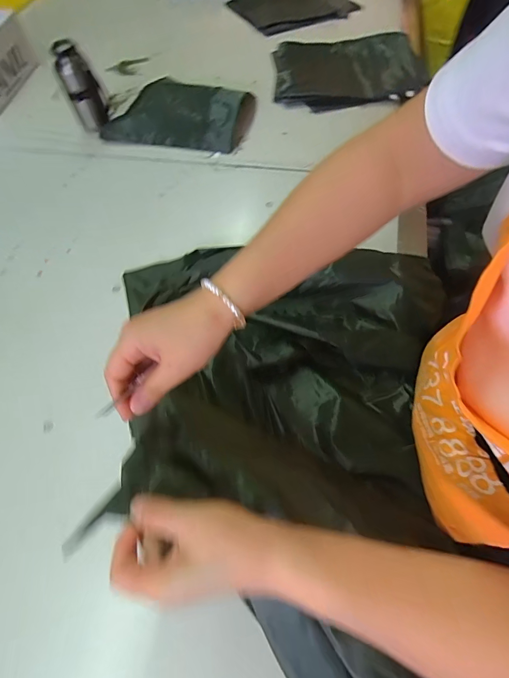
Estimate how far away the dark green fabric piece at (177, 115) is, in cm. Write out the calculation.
Opposite edges: (107, 122), (246, 136)
True size: about 31.9 cm
Size in the image = sqrt((246 - 107)^2 + (136 - 122)^2) = 140 px
Focal length: about 360 px
Depth = focal length * true size / size in the image = 360 * 31.9 / 140 = 82.0 cm
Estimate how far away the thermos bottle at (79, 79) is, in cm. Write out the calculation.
Opposite edges: (55, 40), (101, 127)
True size: about 21.9 cm
Size in the image = sqrt((101 - 55)^2 + (127 - 40)^2) = 98 px
Depth = focal length * true size / size in the image = 360 * 21.9 / 98 = 80.4 cm
